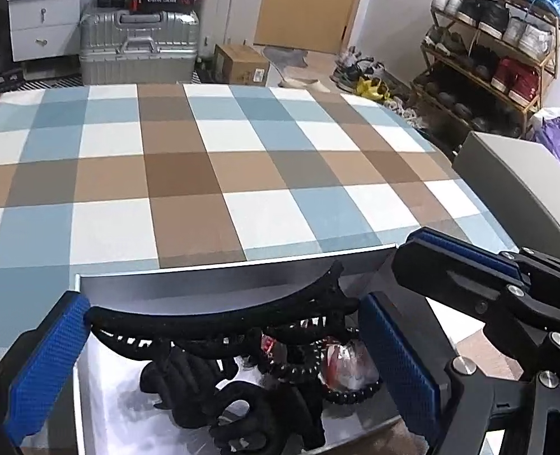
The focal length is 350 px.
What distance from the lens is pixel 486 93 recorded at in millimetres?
1309

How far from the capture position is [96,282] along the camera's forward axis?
5.58 inches

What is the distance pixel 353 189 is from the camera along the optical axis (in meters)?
0.349

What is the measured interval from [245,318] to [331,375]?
11.0cm

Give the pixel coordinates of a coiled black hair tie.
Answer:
(336, 380)

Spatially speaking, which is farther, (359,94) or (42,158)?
(359,94)

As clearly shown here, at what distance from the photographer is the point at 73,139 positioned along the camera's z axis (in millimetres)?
294

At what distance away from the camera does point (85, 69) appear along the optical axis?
1.059 meters

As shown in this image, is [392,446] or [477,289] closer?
[477,289]

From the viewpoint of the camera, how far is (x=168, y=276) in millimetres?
154

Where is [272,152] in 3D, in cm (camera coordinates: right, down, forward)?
(-0.7, -7.9, 35.8)

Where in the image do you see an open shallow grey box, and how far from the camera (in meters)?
[135,430], 0.147 meters

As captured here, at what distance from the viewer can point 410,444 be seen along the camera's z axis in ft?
0.589

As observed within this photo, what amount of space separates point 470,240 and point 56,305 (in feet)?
1.256

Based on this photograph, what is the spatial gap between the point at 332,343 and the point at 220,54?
141.9cm

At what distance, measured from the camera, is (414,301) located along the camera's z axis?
0.191 m

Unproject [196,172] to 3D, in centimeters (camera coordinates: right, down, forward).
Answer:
(-7.6, -5.0, 30.5)

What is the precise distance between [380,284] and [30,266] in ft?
0.779

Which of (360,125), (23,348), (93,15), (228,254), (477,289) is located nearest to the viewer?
(23,348)
